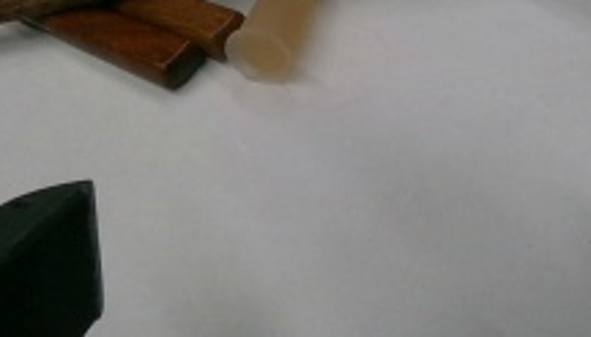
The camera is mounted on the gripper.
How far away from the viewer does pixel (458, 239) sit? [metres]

0.138 m

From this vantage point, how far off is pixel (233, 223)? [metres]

0.152 m

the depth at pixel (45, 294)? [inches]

2.9 in

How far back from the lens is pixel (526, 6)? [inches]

7.3 in

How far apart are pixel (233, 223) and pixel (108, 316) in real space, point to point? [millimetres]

36 mm

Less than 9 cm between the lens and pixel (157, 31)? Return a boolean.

False

